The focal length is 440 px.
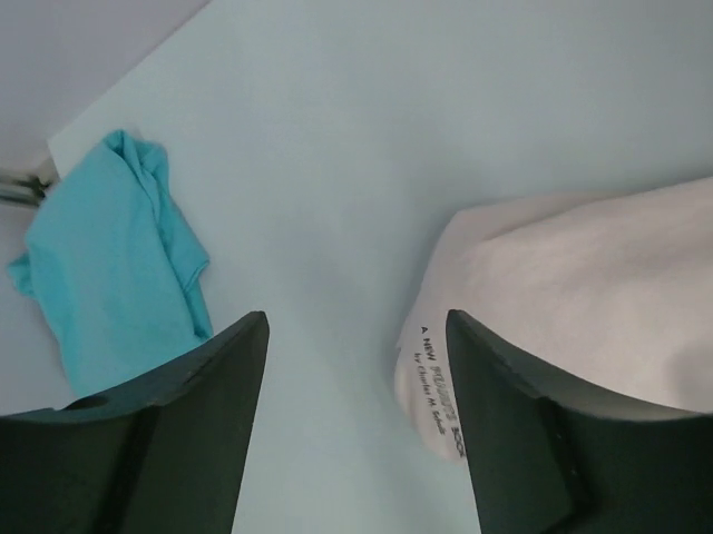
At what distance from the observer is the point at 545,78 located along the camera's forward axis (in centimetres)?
30.9

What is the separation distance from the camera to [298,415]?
37.4cm

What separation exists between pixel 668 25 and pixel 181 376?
0.360 meters

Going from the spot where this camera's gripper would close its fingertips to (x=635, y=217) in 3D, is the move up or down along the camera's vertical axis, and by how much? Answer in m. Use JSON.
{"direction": "up", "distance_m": 0.051}

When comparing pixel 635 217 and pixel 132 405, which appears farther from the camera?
pixel 635 217

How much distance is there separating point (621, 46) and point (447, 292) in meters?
0.205

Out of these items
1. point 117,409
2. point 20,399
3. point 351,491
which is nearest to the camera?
point 117,409

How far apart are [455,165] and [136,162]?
290 mm

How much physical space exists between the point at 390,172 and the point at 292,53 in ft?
0.466

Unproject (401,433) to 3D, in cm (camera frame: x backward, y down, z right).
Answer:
(-34.4, 12.9, 3.3)

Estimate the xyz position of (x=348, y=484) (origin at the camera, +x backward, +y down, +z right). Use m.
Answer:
(-0.359, 0.178, -0.010)

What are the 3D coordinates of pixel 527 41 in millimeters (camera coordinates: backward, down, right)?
(-313, -166, 121)

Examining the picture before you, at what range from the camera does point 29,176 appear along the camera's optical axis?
503 millimetres

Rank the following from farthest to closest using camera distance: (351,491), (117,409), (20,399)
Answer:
(20,399)
(351,491)
(117,409)

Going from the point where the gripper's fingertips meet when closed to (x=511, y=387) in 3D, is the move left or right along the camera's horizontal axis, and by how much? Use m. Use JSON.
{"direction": "right", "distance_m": 0.032}

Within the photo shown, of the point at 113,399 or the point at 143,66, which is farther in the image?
the point at 143,66

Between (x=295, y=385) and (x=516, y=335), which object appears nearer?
(x=516, y=335)

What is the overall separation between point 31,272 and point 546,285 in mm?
508

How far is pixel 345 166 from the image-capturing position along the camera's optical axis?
0.360 metres

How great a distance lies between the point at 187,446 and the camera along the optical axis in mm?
82

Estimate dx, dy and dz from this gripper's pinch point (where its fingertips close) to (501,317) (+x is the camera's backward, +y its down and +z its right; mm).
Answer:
(-143, 14, 97)

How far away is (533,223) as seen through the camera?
295 mm

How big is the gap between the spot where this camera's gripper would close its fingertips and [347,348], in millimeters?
216

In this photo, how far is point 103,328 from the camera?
41.5 cm

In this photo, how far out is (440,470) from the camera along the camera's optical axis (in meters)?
0.334

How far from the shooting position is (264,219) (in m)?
0.386

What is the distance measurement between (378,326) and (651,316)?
18.8cm
